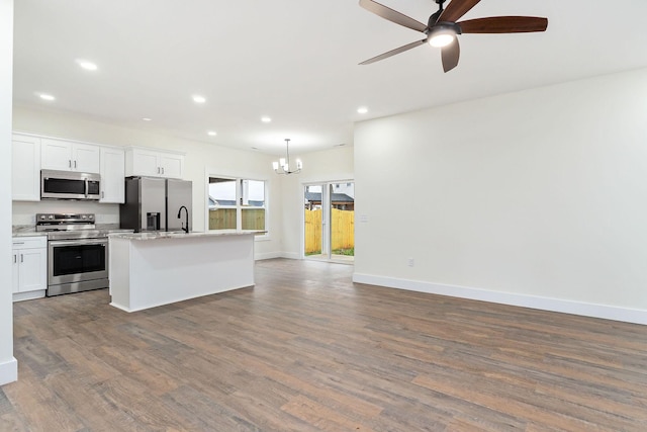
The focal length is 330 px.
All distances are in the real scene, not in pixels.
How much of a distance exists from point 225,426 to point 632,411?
96.6 inches

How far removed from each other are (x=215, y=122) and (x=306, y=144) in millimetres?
2323

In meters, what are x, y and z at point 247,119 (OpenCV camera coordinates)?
(-1.30, -1.64, 5.62)

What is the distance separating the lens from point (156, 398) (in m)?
2.15

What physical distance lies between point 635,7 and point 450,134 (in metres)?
2.43

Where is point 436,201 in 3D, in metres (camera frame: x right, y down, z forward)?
(1.72, -0.22, 5.02)

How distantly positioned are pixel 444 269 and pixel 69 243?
568cm

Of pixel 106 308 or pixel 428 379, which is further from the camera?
pixel 106 308

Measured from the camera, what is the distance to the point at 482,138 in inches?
182

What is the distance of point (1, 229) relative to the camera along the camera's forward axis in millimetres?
2287

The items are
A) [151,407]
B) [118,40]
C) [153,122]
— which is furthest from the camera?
[153,122]

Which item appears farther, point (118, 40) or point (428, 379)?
point (118, 40)

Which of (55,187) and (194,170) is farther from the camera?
(194,170)

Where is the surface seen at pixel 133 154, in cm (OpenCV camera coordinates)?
(-335, -109, 583)

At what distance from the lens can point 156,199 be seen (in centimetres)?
600

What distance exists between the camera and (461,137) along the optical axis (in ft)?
15.8

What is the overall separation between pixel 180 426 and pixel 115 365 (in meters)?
1.11

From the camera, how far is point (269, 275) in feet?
21.3

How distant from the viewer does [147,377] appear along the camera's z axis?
2.42 meters

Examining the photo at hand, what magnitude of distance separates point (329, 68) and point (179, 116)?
9.93 ft

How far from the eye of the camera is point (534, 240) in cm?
427

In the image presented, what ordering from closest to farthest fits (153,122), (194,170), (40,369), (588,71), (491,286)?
(40,369) < (588,71) < (491,286) < (153,122) < (194,170)

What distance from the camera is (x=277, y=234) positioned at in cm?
923
